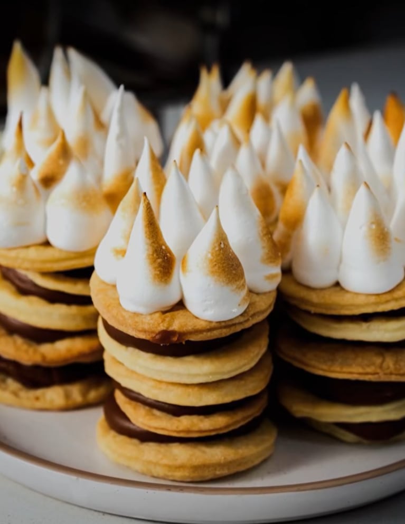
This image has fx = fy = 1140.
Give me a length estimate for the stacked cookie dessert at (185, 328). Use inches.
about 4.1 in

The toasted meringue peak at (118, 156) from the stacked cookie dessert at (185, 328), distance in inches?
about 3.8 in

What would you say the width of the stacked cookie dessert at (185, 328) is in inches?
about 2.2 in

I need the length of the golden brown crust at (174, 316). Use inches.
about 2.1 in

Guess how far the stacked cookie dessert at (185, 328) is from the lens. Use inches.
about 14.3 in

Please estimate the real-world length of the toasted meringue peak at (118, 156), taking its longest visible dimension. Use inches.
about 1.9 in

What's the depth to the toasted meringue peak at (118, 156) in inches?
about 17.0 in

